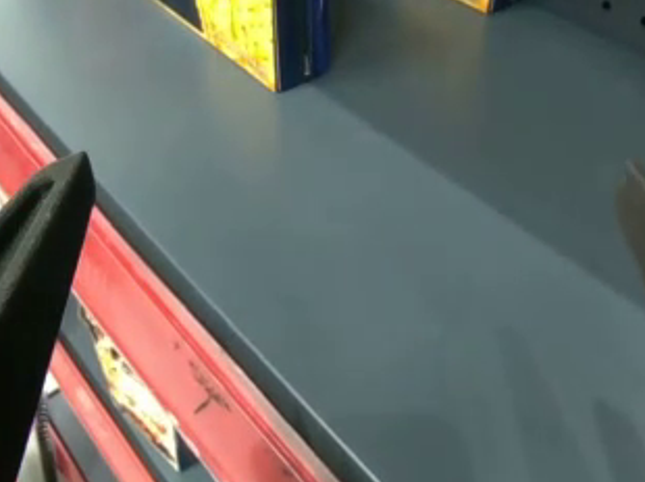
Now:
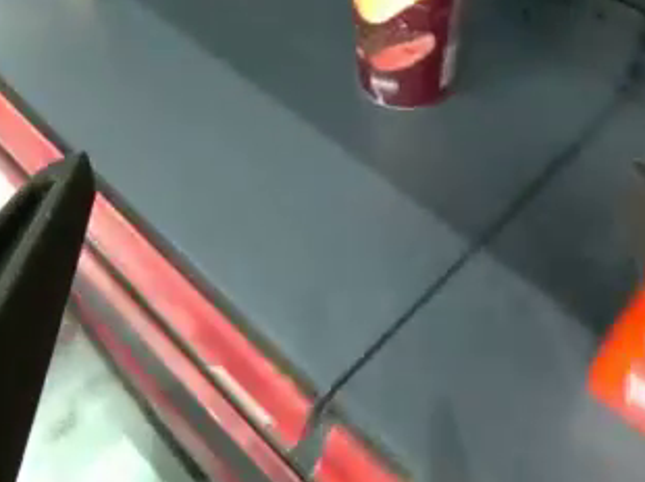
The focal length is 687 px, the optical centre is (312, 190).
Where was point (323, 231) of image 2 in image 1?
out of view
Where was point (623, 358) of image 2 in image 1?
out of view
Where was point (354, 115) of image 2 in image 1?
out of view
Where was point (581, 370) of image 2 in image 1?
out of view
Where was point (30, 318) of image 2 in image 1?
on the gripper
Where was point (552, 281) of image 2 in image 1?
out of view
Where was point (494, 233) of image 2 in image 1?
out of view
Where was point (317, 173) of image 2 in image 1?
out of view
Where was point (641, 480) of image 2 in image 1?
out of view
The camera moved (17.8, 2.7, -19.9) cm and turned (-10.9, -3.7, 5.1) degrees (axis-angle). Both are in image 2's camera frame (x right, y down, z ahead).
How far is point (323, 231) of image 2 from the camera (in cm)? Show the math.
In image 1: out of view, so can't triangulate
Depth ≈ 41.0 cm
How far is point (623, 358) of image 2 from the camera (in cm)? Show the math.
In image 1: out of view, so can't triangulate
Depth ≈ 31.4 cm
